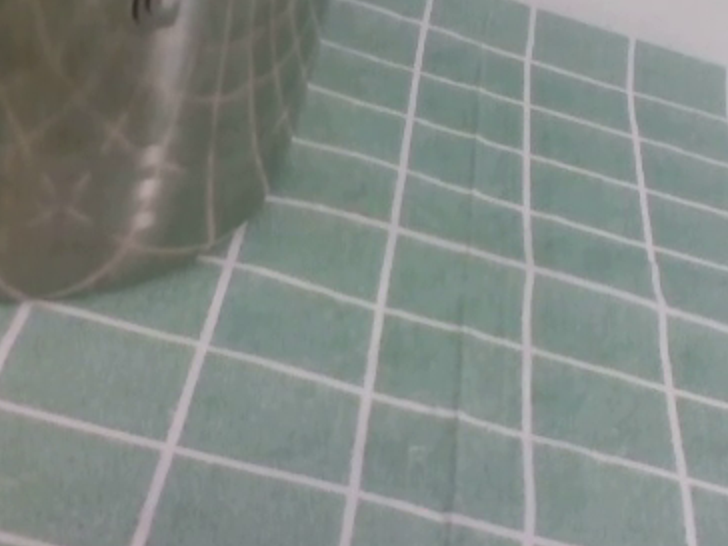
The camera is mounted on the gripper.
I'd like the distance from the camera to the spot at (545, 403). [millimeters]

Estimated at 359 mm.

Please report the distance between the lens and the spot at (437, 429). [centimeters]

It's roughly 33.6 cm from the lens.

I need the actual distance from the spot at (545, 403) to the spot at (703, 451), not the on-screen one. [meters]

About 0.051 m, straight-line.

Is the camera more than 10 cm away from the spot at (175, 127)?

yep

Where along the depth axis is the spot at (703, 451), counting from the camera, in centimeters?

That's 36.2 cm.

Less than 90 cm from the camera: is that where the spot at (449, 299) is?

yep

